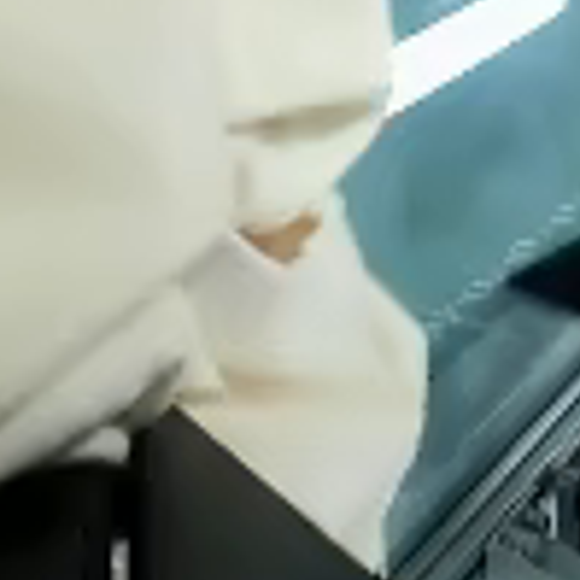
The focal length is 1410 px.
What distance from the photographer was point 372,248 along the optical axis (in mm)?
393

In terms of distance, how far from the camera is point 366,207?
0.384m

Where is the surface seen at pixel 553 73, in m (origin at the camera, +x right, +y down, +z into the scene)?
(0.088, -0.073, 0.479)

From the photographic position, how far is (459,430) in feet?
1.561

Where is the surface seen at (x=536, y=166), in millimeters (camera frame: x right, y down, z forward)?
(82, -41, 482)

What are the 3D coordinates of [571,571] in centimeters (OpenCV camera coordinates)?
(9.0, 9.1, 47.3)

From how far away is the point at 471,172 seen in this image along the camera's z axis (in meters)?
0.439

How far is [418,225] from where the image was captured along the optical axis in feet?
1.358

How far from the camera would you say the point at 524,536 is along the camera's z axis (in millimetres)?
486

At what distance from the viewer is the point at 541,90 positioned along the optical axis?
18.61 inches

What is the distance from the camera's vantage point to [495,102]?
442 millimetres

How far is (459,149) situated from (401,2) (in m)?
0.066

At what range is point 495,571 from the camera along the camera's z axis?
1.572ft
